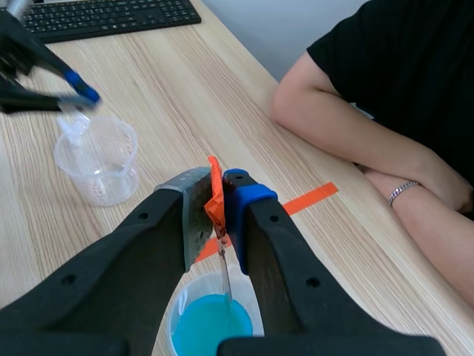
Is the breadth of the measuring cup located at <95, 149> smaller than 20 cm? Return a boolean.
true
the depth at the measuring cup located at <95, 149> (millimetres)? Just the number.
430
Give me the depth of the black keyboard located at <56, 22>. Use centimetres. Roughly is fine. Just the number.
63
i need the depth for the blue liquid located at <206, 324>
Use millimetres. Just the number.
345
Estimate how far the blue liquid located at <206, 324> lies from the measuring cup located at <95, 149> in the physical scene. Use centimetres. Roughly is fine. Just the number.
27
